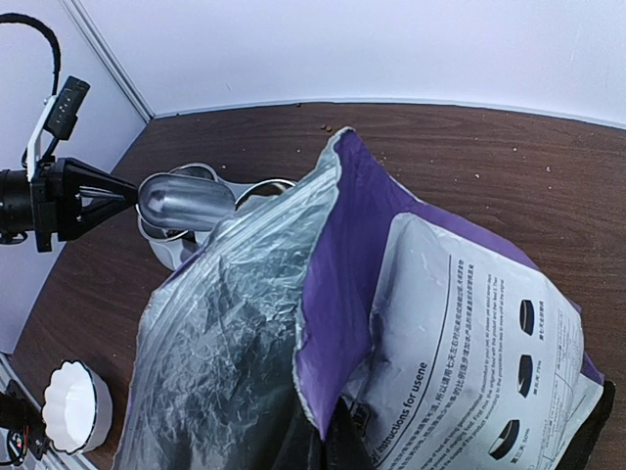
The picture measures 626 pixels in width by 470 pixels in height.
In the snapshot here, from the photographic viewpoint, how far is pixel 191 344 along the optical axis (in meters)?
0.134

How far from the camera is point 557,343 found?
11.2cm

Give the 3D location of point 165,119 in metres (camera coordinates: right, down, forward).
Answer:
(-0.386, -0.286, 0.750)

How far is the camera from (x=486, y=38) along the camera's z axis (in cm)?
41.0

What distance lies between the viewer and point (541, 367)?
104 mm

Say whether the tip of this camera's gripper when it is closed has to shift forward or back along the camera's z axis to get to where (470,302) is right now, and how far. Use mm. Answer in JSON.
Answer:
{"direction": "forward", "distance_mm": 24}

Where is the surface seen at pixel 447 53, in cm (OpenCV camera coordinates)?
(21.1, -29.2, 45.8)

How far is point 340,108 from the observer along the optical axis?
0.573 meters

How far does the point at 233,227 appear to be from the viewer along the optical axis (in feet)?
0.480

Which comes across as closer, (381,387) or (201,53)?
(381,387)

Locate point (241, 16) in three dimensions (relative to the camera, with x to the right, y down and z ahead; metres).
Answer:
(-0.141, -0.397, 0.509)

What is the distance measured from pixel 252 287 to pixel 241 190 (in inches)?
11.93

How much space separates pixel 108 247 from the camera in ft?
1.765

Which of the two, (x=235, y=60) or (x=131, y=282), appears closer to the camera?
(x=131, y=282)

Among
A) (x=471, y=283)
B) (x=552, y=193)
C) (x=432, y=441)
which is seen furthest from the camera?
(x=552, y=193)

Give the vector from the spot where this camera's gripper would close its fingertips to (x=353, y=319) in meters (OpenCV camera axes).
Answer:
(0.009, -0.029, 0.004)

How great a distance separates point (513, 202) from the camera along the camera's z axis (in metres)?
0.377

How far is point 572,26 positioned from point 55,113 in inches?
25.56

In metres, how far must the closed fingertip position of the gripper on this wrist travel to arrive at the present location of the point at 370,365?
0.021

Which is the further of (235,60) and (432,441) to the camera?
(235,60)

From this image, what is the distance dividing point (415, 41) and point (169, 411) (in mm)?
563

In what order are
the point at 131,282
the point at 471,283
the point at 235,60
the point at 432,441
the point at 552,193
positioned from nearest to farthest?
the point at 432,441 < the point at 471,283 < the point at 552,193 < the point at 131,282 < the point at 235,60

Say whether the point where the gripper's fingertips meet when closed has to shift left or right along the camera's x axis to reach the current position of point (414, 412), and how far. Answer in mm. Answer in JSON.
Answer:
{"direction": "right", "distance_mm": 29}

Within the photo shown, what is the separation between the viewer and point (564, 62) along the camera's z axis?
378 millimetres

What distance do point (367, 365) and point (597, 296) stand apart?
35.3 cm

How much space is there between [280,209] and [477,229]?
3.73 inches

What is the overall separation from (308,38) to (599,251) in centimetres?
55.6
